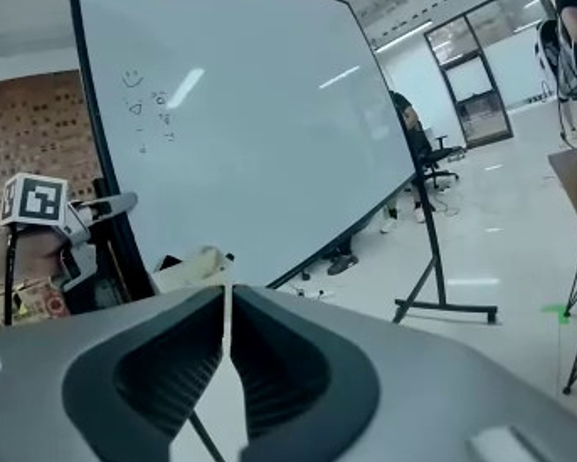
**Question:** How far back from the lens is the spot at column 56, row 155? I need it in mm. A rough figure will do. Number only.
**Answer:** 1265

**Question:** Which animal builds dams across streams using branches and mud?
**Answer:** Beavers build dams across streams using branches and mud.

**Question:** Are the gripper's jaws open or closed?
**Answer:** The gripper's jaws are closed, with their tips together.

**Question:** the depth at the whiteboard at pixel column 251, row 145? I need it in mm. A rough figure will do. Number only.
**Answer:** 438

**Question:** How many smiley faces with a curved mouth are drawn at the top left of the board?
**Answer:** One

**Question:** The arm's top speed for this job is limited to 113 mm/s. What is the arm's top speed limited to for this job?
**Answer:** 113 mm/s

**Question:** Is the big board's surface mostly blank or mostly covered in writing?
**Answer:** Mostly blank

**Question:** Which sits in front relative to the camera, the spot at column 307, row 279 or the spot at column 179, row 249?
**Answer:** spot at column 179, row 249

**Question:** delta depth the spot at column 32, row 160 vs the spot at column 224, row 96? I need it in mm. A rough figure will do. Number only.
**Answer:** 754

